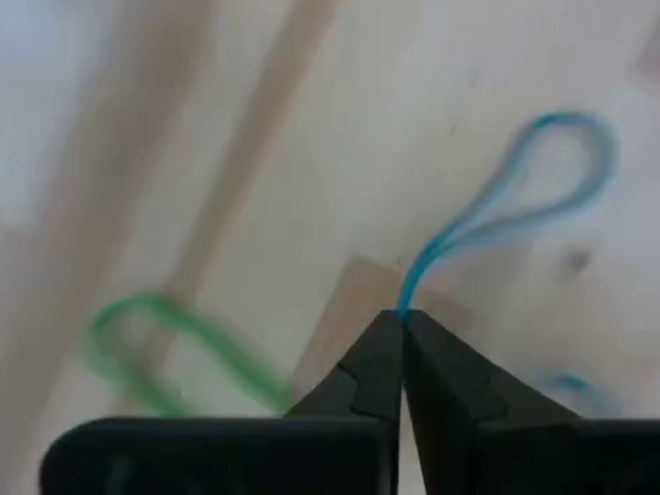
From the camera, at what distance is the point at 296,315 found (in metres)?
0.131

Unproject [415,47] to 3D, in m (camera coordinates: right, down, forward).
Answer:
(0.024, -0.055, 0.120)

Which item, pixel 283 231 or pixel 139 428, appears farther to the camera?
pixel 283 231

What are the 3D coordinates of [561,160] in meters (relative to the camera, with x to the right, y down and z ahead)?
(0.064, -0.024, 0.119)

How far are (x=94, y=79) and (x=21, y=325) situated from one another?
0.251 ft

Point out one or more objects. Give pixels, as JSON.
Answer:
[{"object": "teal band", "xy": [509, 206]}]

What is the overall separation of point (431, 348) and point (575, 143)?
7.7cm

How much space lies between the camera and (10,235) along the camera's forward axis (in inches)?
5.41

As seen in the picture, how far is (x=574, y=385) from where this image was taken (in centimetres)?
12.4

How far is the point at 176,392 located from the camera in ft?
0.448

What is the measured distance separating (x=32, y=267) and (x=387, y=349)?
4.51 inches

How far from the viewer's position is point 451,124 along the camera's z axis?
4.77 inches

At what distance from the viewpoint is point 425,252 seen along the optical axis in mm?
125

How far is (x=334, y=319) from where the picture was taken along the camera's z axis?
12.9 cm

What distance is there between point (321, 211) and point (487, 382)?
0.238ft

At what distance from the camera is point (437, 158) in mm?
122
